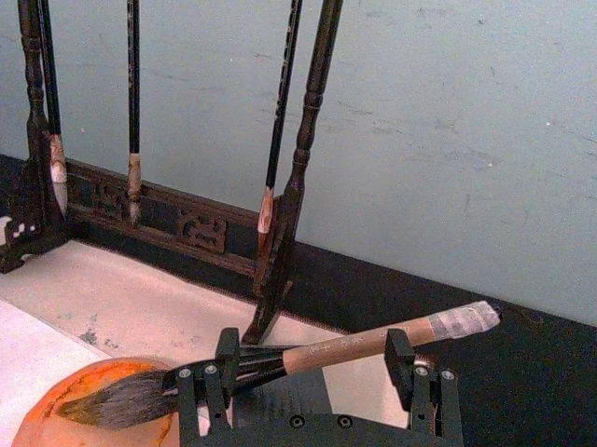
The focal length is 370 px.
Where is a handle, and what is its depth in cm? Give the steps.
Pixel: (471, 318)
Edge pixels: (285, 366), (497, 312)
Span in pixels = √((497 − 285)² + (366 − 312)²) = 219 px
Actual span ≈ 11.4 cm
Distance = focal length × actual span ÷ span in pixels = 370 × 11.4 ÷ 219 = 19.3 cm
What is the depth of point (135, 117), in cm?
28.8
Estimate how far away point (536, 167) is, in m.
0.38
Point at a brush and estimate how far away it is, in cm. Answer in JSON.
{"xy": [135, 399], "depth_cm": 20.9}
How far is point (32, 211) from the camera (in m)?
0.35
